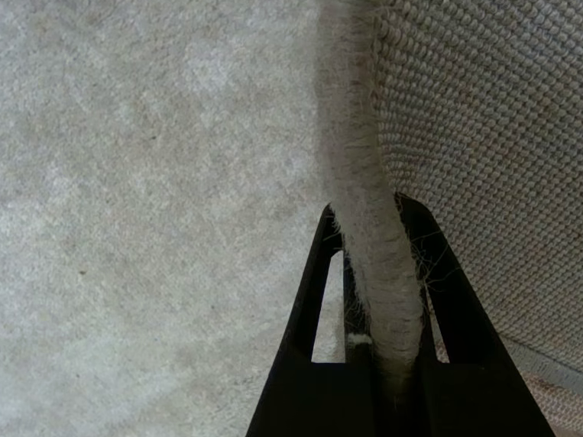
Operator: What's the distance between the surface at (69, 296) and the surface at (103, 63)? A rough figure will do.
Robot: around 152 mm
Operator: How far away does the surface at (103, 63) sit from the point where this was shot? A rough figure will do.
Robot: around 245 mm
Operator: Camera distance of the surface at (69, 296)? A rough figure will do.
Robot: around 321 mm
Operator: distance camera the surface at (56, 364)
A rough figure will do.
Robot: around 353 mm
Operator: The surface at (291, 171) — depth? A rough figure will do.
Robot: around 271 mm
